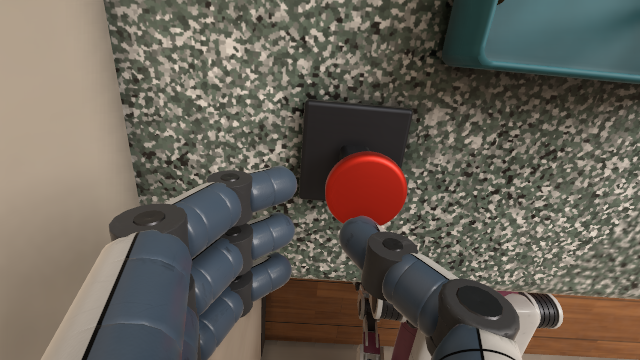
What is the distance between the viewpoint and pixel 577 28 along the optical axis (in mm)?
218

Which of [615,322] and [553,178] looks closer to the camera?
[553,178]

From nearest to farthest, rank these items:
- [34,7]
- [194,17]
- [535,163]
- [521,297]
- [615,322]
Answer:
[34,7] < [194,17] < [535,163] < [521,297] < [615,322]

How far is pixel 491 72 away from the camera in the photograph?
0.23 meters

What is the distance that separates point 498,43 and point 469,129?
2.72 inches

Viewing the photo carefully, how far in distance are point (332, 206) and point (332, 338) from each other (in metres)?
1.50

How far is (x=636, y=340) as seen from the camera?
147.9 centimetres

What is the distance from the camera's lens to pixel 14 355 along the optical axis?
165mm

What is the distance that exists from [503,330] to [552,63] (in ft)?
0.80

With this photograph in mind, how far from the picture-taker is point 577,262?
0.31 metres

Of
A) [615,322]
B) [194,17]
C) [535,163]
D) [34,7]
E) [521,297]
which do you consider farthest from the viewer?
[615,322]

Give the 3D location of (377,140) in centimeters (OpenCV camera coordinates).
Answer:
(4.9, -3.3, 24.0)

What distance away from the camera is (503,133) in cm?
25.4

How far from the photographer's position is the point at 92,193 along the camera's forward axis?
8.49 inches

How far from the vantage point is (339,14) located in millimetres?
217

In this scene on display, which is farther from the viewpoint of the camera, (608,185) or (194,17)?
(608,185)

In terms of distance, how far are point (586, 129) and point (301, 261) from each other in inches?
11.61

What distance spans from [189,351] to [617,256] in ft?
1.41

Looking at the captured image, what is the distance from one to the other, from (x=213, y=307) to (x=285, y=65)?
0.19 metres

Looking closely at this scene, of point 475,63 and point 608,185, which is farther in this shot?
point 608,185

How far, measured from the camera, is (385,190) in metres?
0.17

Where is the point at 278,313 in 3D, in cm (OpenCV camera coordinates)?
(-20.3, 65.2, 138.4)

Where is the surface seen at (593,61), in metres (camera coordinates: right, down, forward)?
(0.219, -0.095, 0.227)
